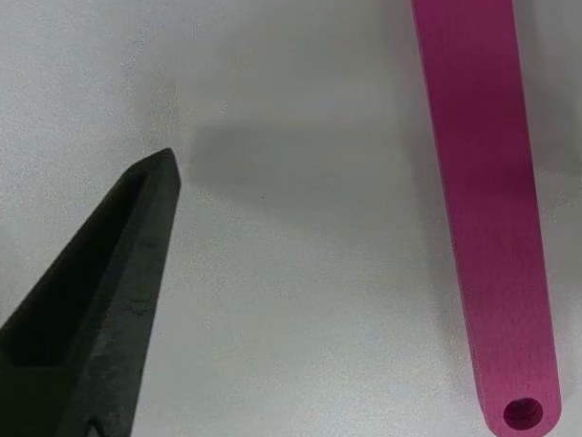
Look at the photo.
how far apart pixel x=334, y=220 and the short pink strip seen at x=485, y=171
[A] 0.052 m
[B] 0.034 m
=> [B]
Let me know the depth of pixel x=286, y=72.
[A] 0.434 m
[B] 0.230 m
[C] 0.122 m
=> [C]
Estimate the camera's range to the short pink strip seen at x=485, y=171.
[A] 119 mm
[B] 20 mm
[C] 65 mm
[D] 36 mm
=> [A]
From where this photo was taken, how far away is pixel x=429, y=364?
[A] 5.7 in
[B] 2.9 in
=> [A]
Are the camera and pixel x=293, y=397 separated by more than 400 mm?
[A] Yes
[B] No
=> [B]
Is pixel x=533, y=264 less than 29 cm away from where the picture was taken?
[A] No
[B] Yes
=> [B]
